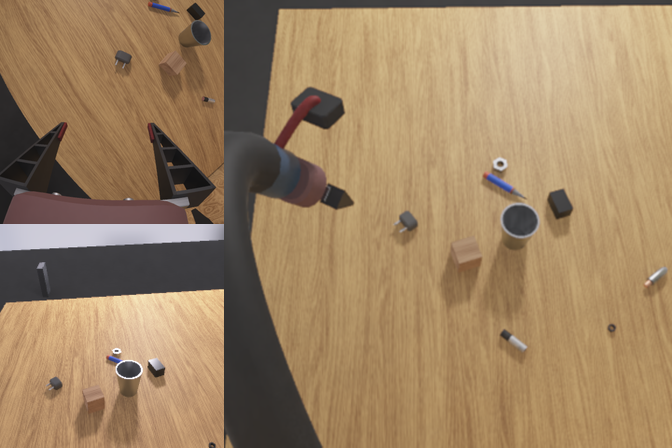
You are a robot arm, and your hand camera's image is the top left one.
(1) Is the marker at (161, 7) further away from the camera than pixel (10, 137)? Reply YES or NO.
Solution: NO
(2) Distance of the battery at (208, 100) from the lens in cm?
Solution: 39.8 cm
(3) How far away from the viewer does the cup at (198, 32) sit in cm?
Solution: 33.6 cm
